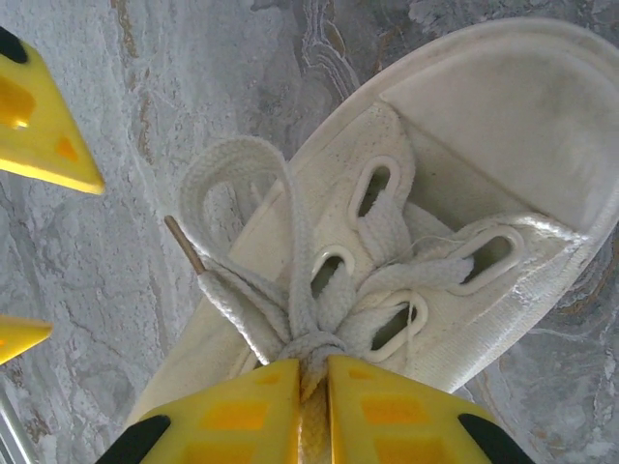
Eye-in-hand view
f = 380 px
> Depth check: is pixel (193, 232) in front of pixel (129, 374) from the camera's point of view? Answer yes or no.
yes
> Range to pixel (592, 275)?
approx. 0.140 m
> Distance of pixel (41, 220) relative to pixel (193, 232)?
approx. 0.170 m
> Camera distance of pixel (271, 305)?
approx. 0.098 m
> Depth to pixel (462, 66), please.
approx. 0.105 m
